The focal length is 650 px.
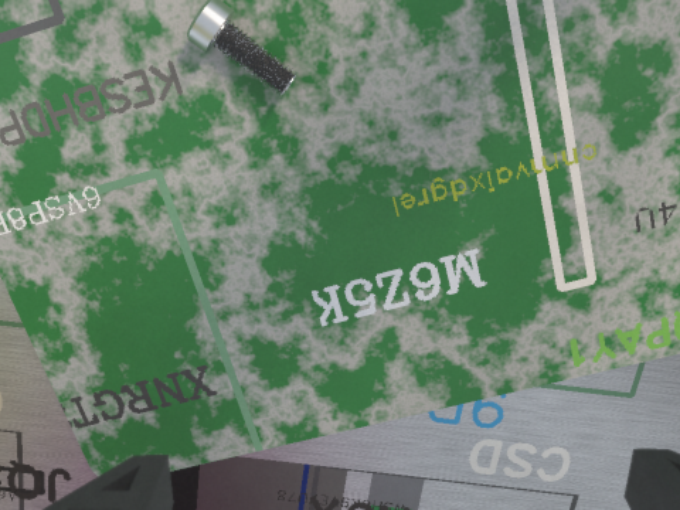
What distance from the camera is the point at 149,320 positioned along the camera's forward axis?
0.289m

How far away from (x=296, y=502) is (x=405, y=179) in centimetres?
17.2

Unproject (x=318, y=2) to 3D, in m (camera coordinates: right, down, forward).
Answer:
(-0.008, -0.096, 0.248)

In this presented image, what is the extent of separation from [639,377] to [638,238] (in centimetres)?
6.9

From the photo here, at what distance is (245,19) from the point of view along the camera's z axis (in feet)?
0.817

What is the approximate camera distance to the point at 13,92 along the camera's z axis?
255 mm

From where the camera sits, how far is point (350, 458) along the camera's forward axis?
1.045ft

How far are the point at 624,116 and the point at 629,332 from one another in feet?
0.313

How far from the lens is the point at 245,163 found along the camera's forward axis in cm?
26.7

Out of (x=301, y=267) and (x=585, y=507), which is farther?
(x=585, y=507)

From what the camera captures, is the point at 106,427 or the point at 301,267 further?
the point at 106,427

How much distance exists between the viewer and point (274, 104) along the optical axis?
10.22 inches

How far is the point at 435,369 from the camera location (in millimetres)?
300

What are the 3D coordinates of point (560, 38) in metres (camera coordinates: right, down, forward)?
(0.084, -0.083, 0.255)

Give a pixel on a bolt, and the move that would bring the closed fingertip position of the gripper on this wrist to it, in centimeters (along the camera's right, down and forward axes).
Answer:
(235, 44), offset (-4.7, -10.9, 14.6)

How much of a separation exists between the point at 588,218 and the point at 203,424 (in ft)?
0.643

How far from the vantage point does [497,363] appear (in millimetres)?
300

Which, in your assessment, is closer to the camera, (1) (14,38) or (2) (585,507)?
(1) (14,38)
